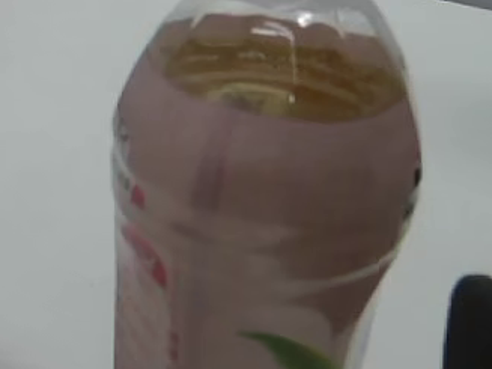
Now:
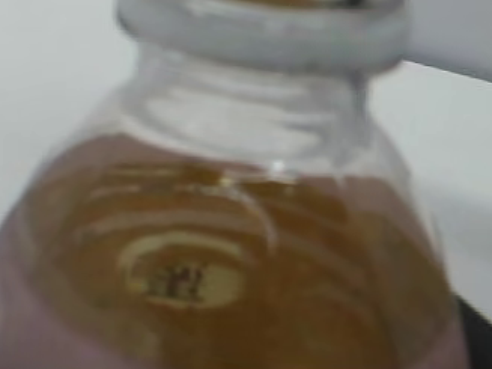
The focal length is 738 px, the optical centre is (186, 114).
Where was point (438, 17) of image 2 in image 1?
out of view
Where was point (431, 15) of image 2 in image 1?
out of view
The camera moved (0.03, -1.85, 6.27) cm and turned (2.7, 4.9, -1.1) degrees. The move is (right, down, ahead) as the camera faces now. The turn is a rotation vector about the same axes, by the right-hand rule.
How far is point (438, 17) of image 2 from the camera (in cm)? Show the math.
In image 1: out of view, so can't triangulate
Estimated depth ~ 62.3 cm
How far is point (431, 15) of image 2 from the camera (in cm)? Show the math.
In image 1: out of view, so can't triangulate
Estimated depth ~ 62.5 cm
